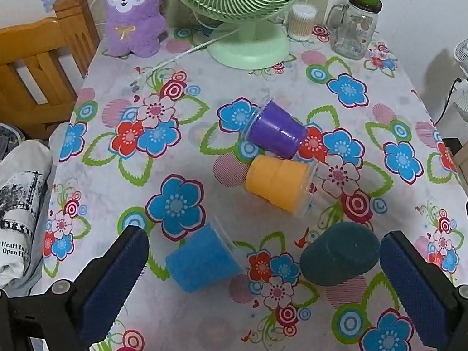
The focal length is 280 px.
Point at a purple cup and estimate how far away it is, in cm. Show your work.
Position in the image: (276, 129)
Edges: (255, 117), (298, 148)
Size in the image = sqrt((298 - 255)^2 + (148 - 117)^2) = 53 px
Physical size: about 7.4 cm
Distance = focal length * physical size / size in the image = 280 * 7.4 / 53 = 39.1 cm
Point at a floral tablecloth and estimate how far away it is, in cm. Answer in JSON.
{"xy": [187, 340], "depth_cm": 27.2}
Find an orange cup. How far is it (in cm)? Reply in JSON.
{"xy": [279, 182], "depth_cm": 33.8}
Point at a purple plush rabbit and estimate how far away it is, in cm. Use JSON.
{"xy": [133, 7], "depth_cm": 44.5}
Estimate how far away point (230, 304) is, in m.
0.304
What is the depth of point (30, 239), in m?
0.394
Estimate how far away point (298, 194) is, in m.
0.329
